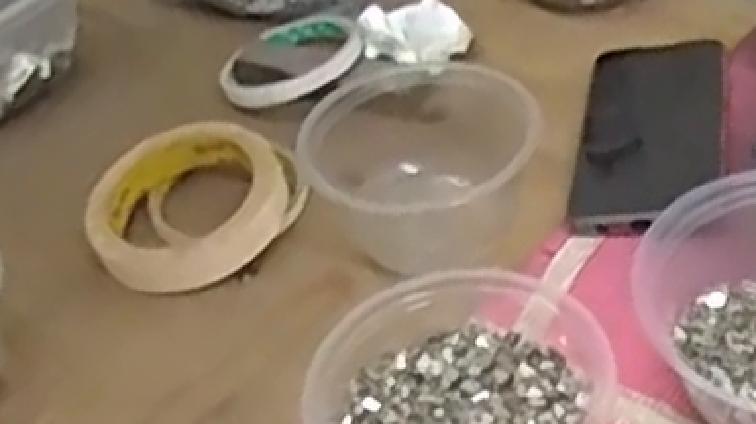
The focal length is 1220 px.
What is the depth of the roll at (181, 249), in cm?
62.5
